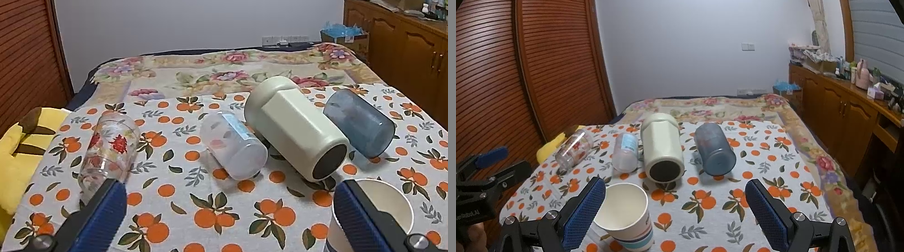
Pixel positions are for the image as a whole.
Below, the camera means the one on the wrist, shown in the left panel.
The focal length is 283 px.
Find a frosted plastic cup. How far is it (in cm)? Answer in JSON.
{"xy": [234, 144], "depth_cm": 32.2}
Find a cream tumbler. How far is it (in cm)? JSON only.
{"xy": [293, 128], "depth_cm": 32.5}
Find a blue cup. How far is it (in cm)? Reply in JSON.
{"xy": [360, 123], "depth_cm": 35.6}
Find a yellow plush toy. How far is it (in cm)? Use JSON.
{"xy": [7, 167], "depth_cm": 43.0}
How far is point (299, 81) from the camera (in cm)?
123.1
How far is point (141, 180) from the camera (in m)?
0.34
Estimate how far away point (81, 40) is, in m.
2.06
